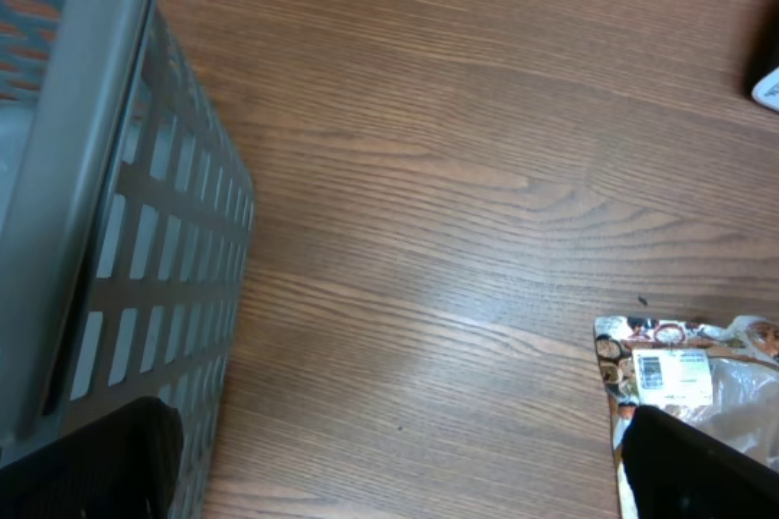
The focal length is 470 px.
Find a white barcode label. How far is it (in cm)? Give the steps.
Position in the image: (674, 372)
Endpoints: (638, 377), (710, 377)
Span in the image = 710 − 638 = 72 px
Actual span ≈ 5.9 cm
Distance = focal length × actual span / span in the image = 470 × 5.9 / 72 = 38.5 cm
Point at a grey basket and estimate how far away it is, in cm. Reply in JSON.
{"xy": [94, 185], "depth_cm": 10.4}
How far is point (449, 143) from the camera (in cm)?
38.4
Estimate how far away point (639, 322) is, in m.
0.375
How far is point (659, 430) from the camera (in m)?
0.084
